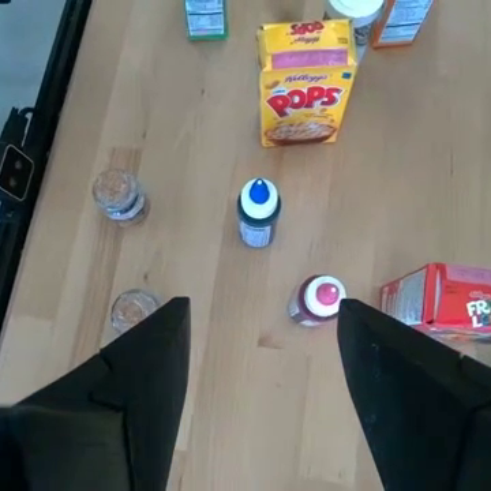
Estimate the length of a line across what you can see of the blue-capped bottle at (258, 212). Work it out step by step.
Actual size ≈ 3.1 cm
Edges: (237, 212), (278, 212)
Apparent size = 278 - 237 = 41 px
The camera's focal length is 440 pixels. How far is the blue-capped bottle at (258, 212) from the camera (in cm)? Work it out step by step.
Distance from the camera = focal length · actual size / apparent size = 440 · 3.1 / 41 = 33.3 cm
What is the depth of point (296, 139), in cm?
42.1
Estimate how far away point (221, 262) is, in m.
0.41
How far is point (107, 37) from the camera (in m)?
0.48
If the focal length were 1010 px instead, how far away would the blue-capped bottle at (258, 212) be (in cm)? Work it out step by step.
Distance from the camera = focal length · actual size / apparent size = 1010 · 3.1 / 41 = 76.4 cm
